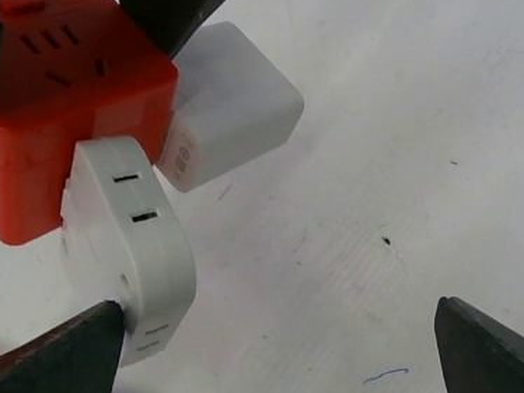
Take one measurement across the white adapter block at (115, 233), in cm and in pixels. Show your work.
Physical size ≈ 6.0 cm
Edges: (75, 148), (166, 341)
Size in the image = √((166 - 75)² + (341 - 148)²) = 213 px
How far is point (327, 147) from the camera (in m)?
0.35
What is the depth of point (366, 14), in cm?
39.5
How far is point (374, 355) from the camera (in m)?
0.29
